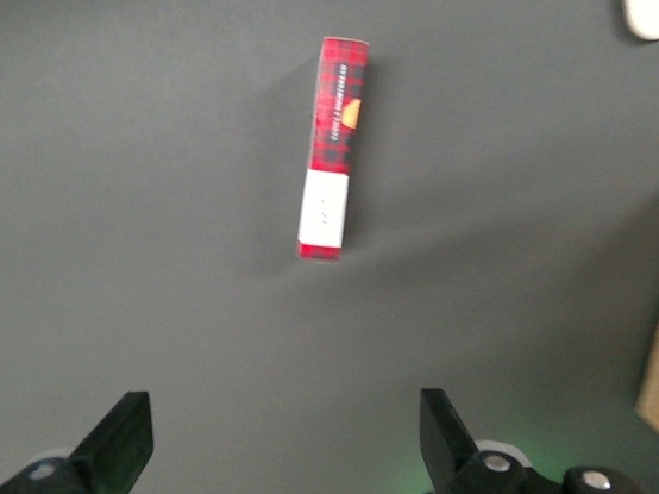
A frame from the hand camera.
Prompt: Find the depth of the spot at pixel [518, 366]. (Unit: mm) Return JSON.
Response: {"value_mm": 627}

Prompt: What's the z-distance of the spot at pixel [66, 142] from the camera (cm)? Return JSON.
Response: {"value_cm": 52.1}

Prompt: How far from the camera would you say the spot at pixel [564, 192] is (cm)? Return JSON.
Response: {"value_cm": 56.4}

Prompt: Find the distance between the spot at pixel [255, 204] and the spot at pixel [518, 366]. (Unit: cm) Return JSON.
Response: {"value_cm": 41.0}

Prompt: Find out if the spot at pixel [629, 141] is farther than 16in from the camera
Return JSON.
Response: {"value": true}

